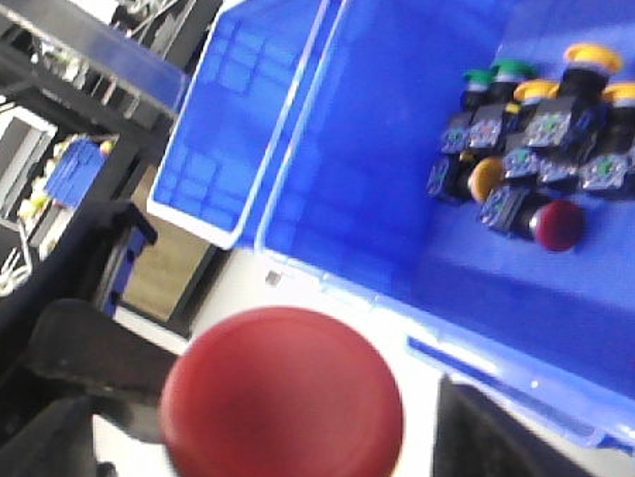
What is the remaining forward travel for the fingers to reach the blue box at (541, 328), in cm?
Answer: 34.5 centimetres
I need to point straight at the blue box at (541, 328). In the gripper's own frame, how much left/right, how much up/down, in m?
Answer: 0.206 metres right / 0.154 metres down
